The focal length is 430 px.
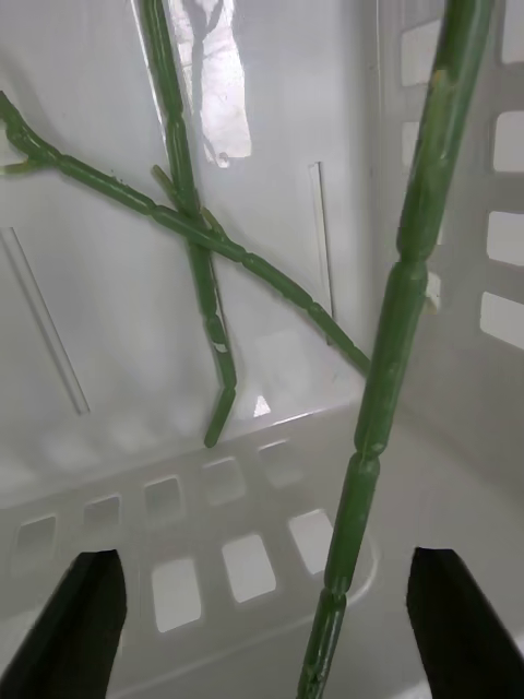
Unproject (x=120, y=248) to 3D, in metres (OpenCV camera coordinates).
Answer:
(-0.046, -0.035, 0.146)

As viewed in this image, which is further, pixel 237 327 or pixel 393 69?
pixel 237 327

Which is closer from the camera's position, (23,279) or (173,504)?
(23,279)

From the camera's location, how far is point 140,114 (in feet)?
0.428

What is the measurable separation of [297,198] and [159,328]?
7.0cm

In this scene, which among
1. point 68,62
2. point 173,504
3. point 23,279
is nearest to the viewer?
point 68,62

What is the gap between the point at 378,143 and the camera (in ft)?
0.472

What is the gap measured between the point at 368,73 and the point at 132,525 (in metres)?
0.179

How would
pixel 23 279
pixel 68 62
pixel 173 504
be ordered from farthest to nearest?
1. pixel 173 504
2. pixel 23 279
3. pixel 68 62

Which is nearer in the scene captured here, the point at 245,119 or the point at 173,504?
the point at 245,119

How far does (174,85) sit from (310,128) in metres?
0.047

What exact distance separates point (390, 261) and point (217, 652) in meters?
0.141

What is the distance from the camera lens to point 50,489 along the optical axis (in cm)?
17.5

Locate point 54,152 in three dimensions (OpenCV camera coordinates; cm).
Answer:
(-6.1, -6.0, 12.9)

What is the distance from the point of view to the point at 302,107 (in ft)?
0.467

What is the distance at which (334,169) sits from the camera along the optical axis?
15.4cm

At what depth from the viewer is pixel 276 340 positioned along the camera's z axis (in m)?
0.177

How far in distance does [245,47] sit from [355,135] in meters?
0.046

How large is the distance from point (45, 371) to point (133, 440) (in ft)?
0.150

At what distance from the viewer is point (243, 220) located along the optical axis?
0.501ft

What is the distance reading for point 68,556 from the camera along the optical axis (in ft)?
0.511

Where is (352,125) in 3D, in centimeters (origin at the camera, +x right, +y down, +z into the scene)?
(3.3, -7.8, 14.7)

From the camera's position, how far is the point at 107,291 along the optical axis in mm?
151
